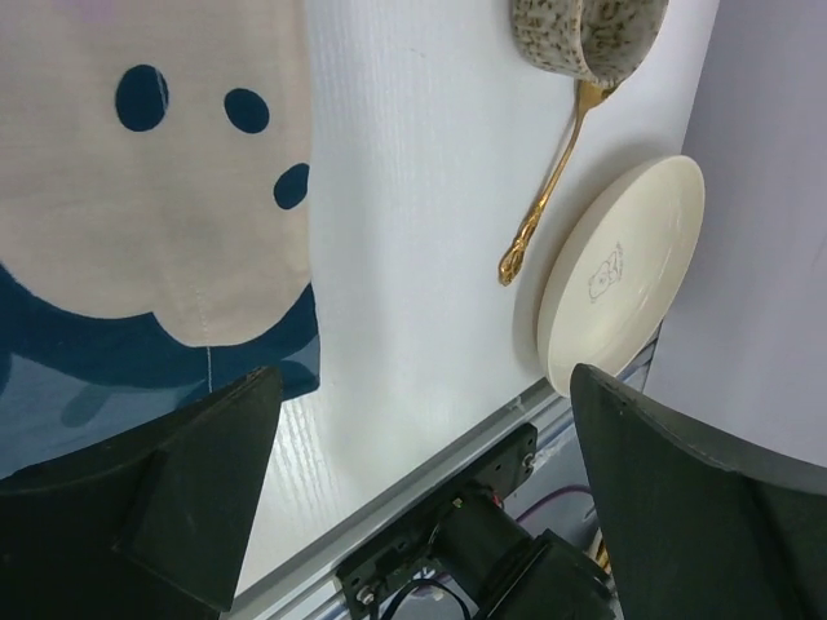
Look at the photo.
How far is the cream plate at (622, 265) displaced sideways from the gripper fingers?
[A] 16.2 centimetres to the right
[B] 16.2 centimetres to the left
A
Need depth of the limp blue cartoon-print cloth placemat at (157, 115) from the camera.
[A] 54.0 centimetres
[B] 28.7 centimetres
[C] 15.2 centimetres
C
Is the gripper going to be short of the cream plate even after moving 50 centimetres in the direction it points?
[A] No
[B] Yes
A
To grab the gold-handled spoon, do I steer left or right?
[A] left
[B] right
B
Hey, is the hand aimed at the limp blue cartoon-print cloth placemat to within about 4 centimetres?
[A] Yes
[B] No
B
